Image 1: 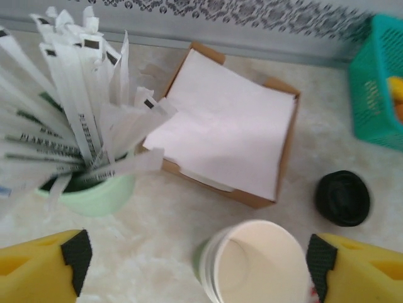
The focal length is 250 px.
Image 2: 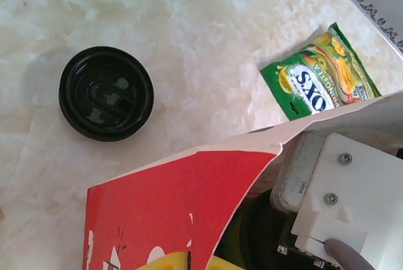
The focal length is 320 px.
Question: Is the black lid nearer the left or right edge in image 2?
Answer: left

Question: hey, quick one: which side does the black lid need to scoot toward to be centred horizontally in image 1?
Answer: left

